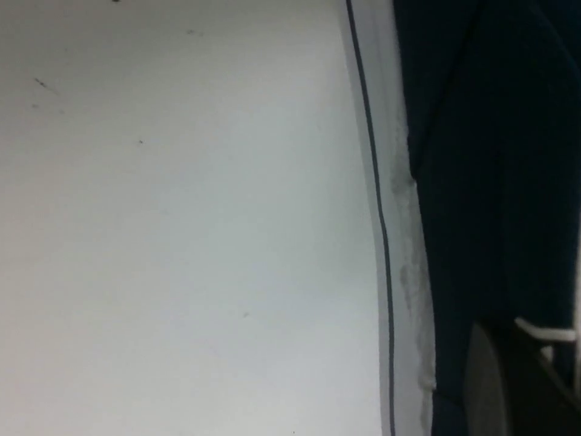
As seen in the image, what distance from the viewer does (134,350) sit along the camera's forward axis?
1.124 ft

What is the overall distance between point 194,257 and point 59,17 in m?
0.159

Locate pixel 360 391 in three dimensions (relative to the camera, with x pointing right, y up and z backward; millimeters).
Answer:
(50, -123, -385)

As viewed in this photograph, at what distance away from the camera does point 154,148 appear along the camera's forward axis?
0.338 meters

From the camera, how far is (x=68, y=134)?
325mm

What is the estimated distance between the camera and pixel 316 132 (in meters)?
0.364

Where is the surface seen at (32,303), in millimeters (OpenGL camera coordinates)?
(-151, -50, -327)

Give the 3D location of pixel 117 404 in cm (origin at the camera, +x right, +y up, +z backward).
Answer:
(-10.7, -11.6, -34.2)

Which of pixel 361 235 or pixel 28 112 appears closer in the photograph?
pixel 28 112

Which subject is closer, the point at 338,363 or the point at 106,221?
the point at 106,221

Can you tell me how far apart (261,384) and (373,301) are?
0.095m

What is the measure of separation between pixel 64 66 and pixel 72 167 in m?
0.058

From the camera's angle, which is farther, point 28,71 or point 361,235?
point 361,235

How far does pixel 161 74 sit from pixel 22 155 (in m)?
0.093

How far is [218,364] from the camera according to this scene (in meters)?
0.356

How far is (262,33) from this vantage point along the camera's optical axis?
1.148 ft

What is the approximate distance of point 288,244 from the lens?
0.364 metres

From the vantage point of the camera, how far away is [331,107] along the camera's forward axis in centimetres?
36.5

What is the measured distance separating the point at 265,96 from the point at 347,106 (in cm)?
5.7

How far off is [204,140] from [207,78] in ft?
0.125

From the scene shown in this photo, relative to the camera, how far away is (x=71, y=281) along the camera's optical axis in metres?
0.331
